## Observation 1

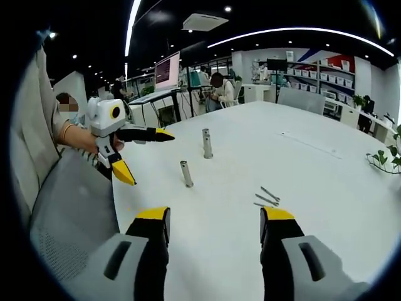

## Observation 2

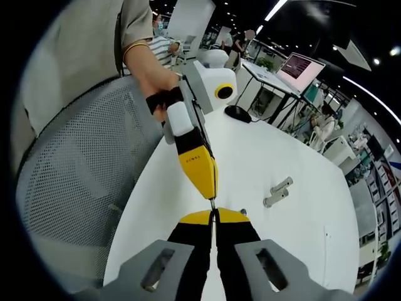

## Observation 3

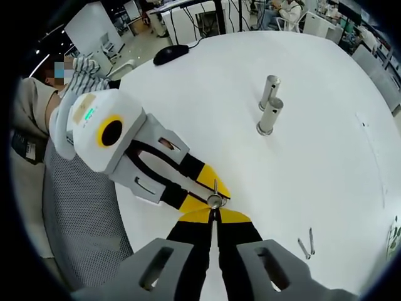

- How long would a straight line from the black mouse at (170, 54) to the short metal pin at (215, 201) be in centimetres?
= 37.7
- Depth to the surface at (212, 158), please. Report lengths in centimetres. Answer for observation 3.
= 18.9
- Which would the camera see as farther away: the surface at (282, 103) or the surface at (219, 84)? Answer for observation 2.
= surface at (282, 103)
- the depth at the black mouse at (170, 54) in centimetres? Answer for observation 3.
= 28.6
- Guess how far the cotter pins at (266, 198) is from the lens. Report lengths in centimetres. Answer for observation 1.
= 22.4
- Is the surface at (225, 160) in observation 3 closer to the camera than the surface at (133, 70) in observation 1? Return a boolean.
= true
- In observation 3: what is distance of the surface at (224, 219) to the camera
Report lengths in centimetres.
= 8.5
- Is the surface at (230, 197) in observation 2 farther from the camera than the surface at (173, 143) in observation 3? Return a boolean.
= true
